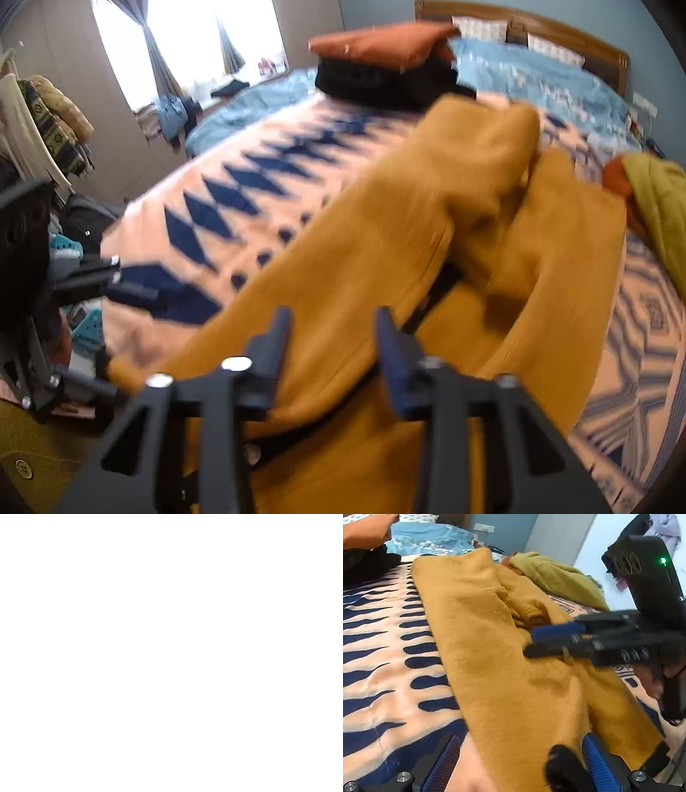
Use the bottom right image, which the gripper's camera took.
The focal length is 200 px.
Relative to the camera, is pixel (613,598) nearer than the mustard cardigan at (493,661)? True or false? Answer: false
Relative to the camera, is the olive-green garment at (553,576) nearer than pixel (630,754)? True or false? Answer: false
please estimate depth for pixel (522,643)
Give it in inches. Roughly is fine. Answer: 10
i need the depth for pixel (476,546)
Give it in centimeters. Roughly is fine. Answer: 208
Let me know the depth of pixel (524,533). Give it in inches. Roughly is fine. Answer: 93
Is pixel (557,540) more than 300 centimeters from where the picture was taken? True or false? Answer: false
